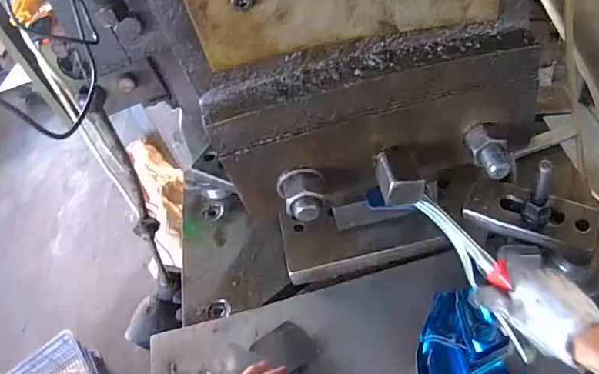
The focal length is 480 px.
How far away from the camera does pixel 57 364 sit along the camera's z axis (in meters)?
1.45

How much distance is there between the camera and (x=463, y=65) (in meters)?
0.31

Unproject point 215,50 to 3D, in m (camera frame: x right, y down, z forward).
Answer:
(-0.053, -0.088, 0.292)

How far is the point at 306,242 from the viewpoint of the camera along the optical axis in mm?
562

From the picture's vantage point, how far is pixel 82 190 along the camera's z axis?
2.19 meters

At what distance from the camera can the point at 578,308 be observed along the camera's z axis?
0.32 metres

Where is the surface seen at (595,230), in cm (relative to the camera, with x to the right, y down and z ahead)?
(33.5, 3.8, 46.2)

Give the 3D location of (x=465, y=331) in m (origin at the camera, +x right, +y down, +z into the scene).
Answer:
(0.165, 0.139, 0.435)

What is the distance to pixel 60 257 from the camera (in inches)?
74.19

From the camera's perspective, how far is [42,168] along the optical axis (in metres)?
2.41

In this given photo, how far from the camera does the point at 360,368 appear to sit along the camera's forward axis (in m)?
0.48

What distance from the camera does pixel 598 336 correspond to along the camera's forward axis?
0.978 feet
